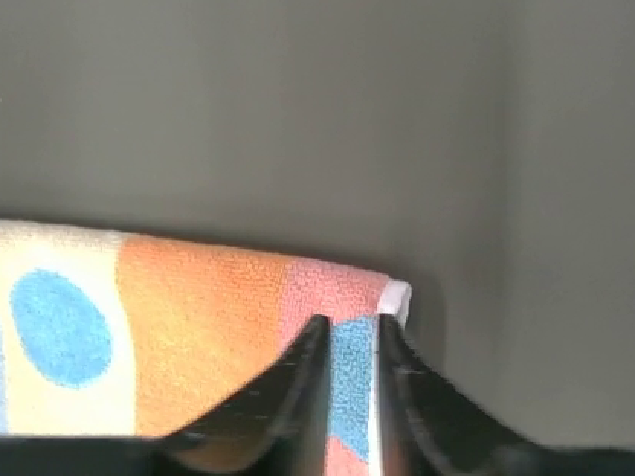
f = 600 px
**Question:** Camera-to-spot at column 63, row 260 range, in mm? A rough figure will do.
**Answer:** About 228 mm.

**Question:** Depth-wise, which is further back, the spot at column 493, row 449 or the spot at column 173, row 174?
**Answer:** It would be the spot at column 173, row 174.

**Question:** Does the camera see the spot at column 579, row 359 from a shorter distance than the spot at column 234, row 371? Write 1 for yes and 0 for no.
**Answer:** 1

**Question:** How far is the spot at column 183, row 406 from me, looking through this camera, in mm? A rough figure will do.
**Answer:** 216 mm.

**Question:** Tell me how far into the scene the spot at column 547, row 89 sits, measured from the camera. Use mm. A rough figure will do.
**Answer:** About 163 mm from the camera.

**Question:** How far is the spot at column 173, row 174 away from the spot at column 579, row 359, in mm? A rough figure will do.
**Answer:** roughly 146 mm

